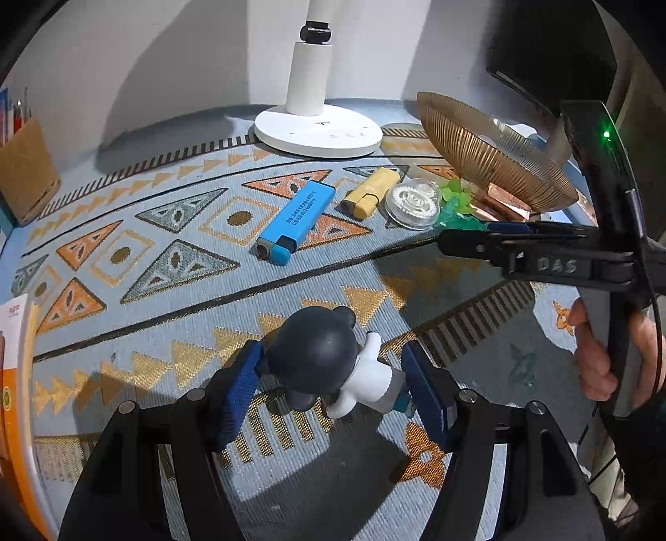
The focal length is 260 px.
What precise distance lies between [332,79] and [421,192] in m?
0.263

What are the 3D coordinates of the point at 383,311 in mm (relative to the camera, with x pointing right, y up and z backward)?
(32, -20, -151)

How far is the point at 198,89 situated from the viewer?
245 mm

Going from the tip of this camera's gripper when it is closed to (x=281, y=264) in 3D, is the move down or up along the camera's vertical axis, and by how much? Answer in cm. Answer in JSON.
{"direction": "up", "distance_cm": 4.3}

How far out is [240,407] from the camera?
0.265ft

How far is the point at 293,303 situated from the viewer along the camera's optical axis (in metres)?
0.146

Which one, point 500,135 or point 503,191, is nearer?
point 503,191

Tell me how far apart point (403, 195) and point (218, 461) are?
0.225 meters

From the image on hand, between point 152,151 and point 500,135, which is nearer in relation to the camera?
point 152,151

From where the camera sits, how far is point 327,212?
7.70 inches

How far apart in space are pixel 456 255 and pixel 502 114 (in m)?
0.640

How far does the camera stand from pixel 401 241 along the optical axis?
189 mm

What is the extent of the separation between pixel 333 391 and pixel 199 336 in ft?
0.255

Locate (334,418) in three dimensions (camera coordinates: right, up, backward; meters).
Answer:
(0.002, -0.066, -0.108)

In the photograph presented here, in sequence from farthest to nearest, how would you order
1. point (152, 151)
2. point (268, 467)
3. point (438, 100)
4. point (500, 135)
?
1. point (500, 135)
2. point (438, 100)
3. point (152, 151)
4. point (268, 467)

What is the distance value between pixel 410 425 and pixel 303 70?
0.348 metres

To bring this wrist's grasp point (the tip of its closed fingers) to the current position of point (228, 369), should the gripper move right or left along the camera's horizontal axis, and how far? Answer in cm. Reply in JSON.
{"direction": "left", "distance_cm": 3.9}

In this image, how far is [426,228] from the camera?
0.202 metres

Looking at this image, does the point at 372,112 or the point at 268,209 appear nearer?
the point at 268,209

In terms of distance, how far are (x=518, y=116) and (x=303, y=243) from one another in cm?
78.4

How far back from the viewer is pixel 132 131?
237 mm

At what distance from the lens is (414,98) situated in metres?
0.385

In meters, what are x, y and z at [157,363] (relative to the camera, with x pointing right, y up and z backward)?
(-0.093, -0.046, -0.110)

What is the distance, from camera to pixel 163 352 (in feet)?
0.375

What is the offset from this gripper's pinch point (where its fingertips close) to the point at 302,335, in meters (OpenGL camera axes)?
(-0.011, 0.012, 0.032)

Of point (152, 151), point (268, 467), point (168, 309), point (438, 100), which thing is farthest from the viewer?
point (438, 100)

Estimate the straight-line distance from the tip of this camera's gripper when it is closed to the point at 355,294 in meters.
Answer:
0.039
